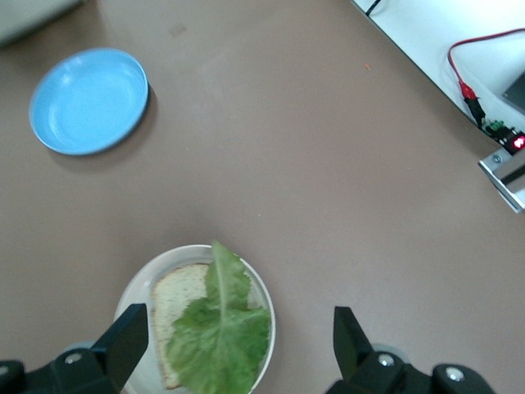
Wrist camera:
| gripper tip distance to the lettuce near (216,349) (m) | 0.24 |
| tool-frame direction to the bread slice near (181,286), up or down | down |
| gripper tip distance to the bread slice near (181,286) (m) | 0.27 |
